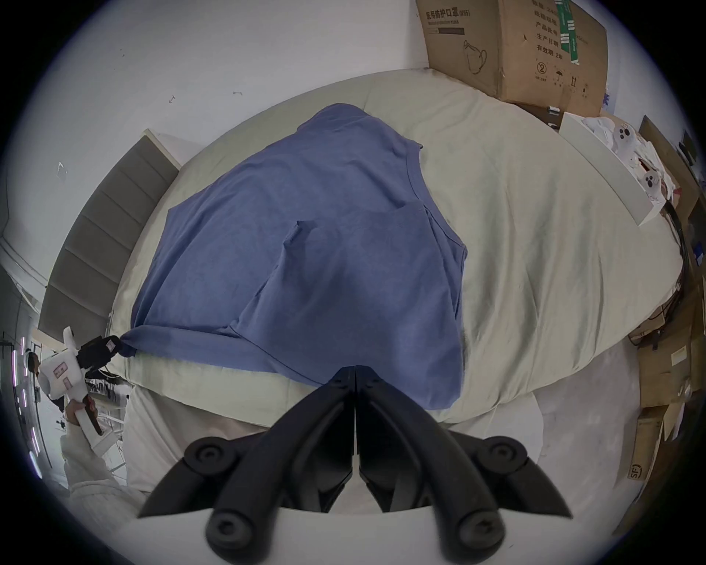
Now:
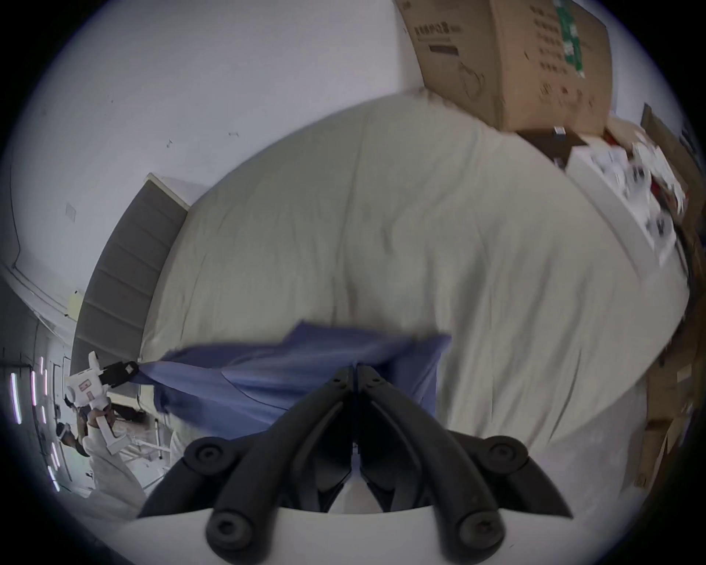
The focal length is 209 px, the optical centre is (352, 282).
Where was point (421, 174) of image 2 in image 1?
[426, 114]
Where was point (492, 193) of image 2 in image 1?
[494, 131]
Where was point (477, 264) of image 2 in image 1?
[487, 172]
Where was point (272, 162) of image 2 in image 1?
[274, 116]
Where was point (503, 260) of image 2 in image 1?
[511, 173]
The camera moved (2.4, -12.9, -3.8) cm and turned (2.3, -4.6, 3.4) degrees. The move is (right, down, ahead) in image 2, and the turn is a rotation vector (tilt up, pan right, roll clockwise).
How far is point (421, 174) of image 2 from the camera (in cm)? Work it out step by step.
In image 1: (426, 114)
Lens distortion: too large to triangulate
Estimated depth ~ 36.1 cm
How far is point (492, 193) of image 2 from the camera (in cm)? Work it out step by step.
In image 1: (494, 131)
Lens distortion: too large to triangulate
Estimated depth ~ 28.6 cm
